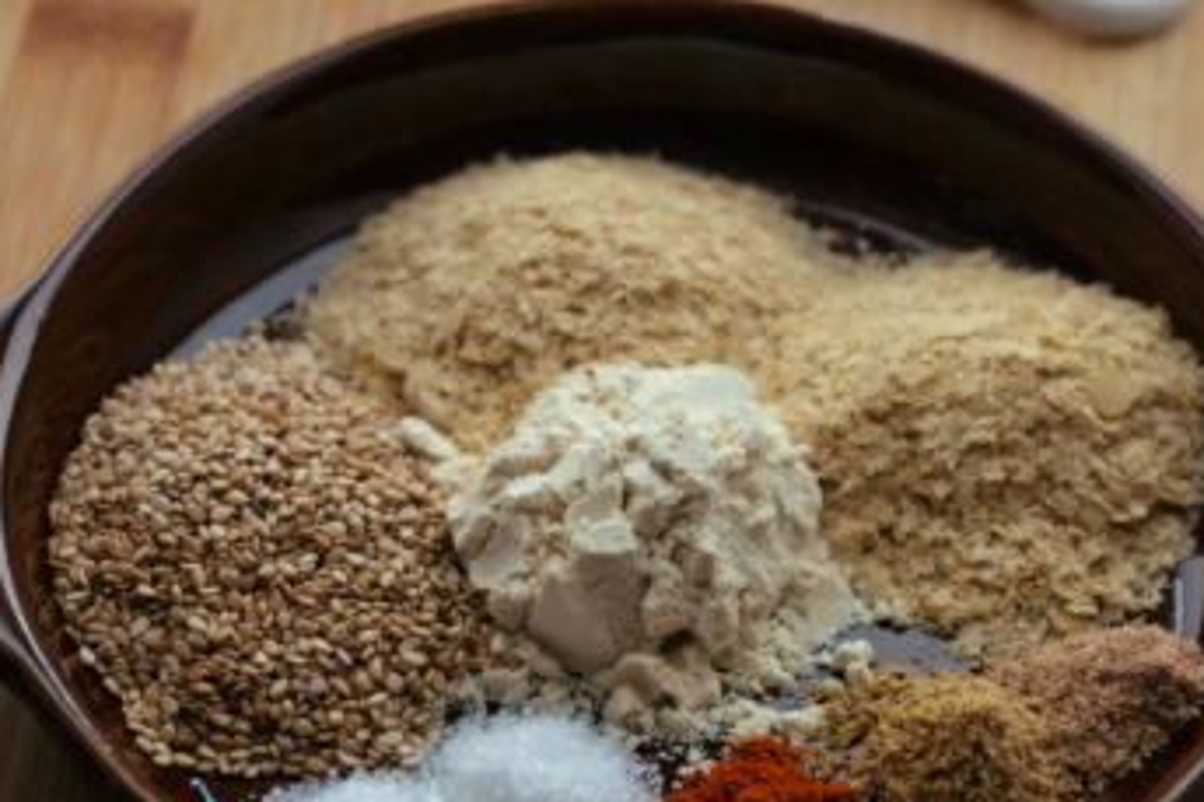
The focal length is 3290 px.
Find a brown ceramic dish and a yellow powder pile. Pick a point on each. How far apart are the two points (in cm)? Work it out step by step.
Brown ceramic dish: pixel (729, 124), depth ≈ 42.0 cm
Yellow powder pile: pixel (558, 281), depth ≈ 39.2 cm
Difference in the image plane ≈ 2.9 cm
Depth difference = 42.0 - 39.2 = 2.8 cm
Total distance = √(difference in the image plane² + depth difference²) = √(2.9² + 2.8²) = 4.0 cm
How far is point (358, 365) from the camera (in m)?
0.395
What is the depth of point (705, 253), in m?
0.398
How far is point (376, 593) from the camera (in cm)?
36.7
